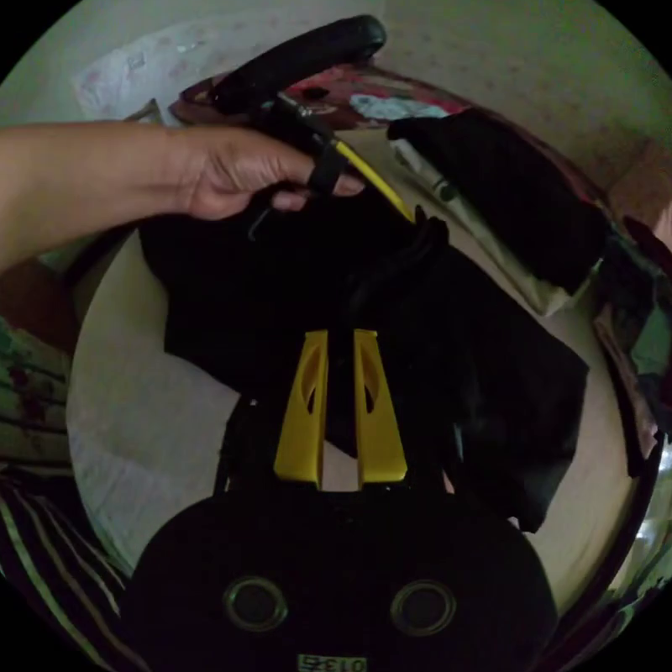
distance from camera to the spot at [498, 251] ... 35.1 cm
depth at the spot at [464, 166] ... 32.5 cm
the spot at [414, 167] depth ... 36.6 cm
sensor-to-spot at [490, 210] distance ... 33.1 cm
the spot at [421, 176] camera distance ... 37.1 cm
